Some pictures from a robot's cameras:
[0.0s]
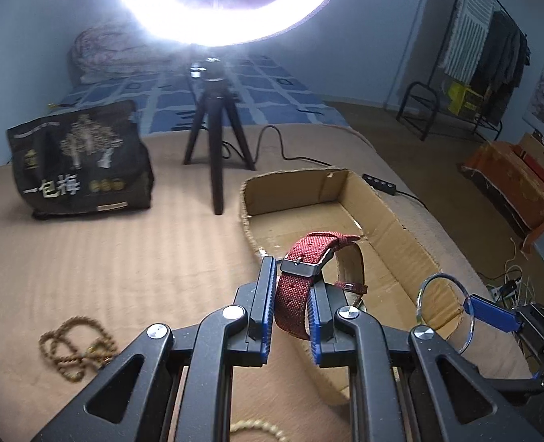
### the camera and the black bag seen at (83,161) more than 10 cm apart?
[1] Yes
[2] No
[1] Yes

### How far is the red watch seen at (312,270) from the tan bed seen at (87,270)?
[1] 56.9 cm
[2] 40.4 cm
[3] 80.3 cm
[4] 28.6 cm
[4] 28.6 cm

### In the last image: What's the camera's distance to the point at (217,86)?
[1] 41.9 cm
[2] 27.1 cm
[2] 27.1 cm

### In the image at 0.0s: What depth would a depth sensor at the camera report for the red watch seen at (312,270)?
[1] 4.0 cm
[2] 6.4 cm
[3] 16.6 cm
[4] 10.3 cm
[4] 10.3 cm

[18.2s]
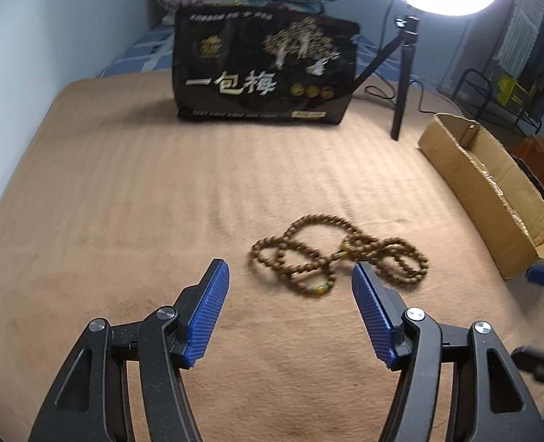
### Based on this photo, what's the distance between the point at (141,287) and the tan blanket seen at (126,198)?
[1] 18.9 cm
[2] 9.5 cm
[2] 9.5 cm

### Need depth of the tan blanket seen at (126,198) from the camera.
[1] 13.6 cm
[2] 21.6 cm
[2] 21.6 cm

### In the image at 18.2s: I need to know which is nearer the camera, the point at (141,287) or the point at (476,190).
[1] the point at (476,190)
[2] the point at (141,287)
[2] the point at (141,287)

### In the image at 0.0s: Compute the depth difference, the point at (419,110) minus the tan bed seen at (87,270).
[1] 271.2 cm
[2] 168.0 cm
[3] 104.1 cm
[2] 168.0 cm

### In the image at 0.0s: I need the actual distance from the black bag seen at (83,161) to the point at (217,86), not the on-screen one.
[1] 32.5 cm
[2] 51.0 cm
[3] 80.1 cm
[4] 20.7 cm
[4] 20.7 cm

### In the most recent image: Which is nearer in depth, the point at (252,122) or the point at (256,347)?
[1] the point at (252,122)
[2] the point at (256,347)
[2] the point at (256,347)

